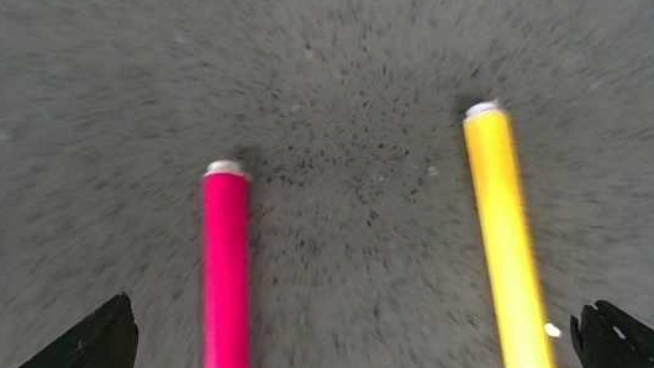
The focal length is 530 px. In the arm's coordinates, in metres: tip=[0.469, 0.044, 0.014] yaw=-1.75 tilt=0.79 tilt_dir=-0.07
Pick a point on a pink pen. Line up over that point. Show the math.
Pink pen: at (226, 311)
Where the gripper would land: (352, 320)
Gap right in the image ≈ -0.045 m
Gap up in the image ≈ 0.002 m
Image right, in the arm's axes = (cos(yaw), sin(yaw)) = (cos(-1.75), sin(-1.75)) = (-0.178, -0.984)
Image up, in the arm's axes = (-sin(yaw), cos(yaw)) = (0.984, -0.178)
Move = gap right * image right + gap up * image up = -0.045 * (-0.178, -0.984) + 0.002 * (0.984, -0.178) = (0.010, 0.044) m
New position = tip + move = (0.469, 0.044) + (0.010, 0.044) = (0.479, 0.088) m
Length of the move = sqrt(0.010^2 + 0.044^2) = 0.045 m
Lined up to begin with (within 0.02 m)? 0.045 >= 0.02, so no
